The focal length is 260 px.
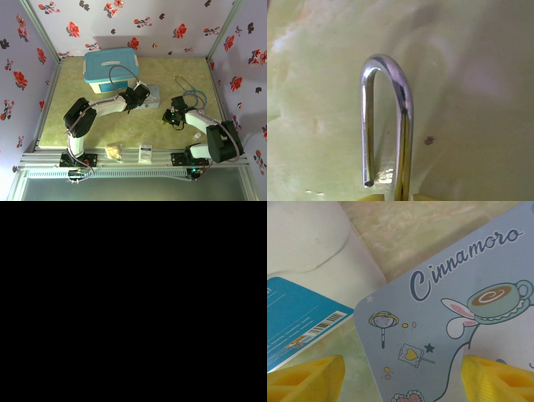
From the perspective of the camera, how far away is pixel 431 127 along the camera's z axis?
0.269ft

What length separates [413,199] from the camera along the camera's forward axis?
0.084 m

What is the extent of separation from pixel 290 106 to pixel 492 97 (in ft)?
0.260

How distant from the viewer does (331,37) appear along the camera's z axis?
88mm

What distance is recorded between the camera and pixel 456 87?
0.076 meters

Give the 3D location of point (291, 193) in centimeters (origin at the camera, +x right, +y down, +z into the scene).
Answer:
(-5.3, 4.5, 12.0)

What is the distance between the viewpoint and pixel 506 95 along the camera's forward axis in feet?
0.231

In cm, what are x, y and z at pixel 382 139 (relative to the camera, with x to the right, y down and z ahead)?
(-0.7, 1.4, 9.1)

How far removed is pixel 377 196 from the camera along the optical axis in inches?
3.37

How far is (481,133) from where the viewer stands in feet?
0.249

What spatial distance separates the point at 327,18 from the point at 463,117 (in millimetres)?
56

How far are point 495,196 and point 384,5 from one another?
0.068m

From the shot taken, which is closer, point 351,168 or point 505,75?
point 505,75

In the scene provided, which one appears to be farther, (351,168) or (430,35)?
(351,168)

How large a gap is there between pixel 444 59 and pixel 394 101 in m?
0.022

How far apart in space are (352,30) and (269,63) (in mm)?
44

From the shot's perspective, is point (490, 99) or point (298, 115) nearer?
point (490, 99)

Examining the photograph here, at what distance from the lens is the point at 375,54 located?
3.22 inches

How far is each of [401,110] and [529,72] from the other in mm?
35

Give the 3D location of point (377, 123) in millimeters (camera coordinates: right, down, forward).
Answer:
(-8, 8, 90)

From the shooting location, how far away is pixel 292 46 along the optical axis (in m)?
0.096
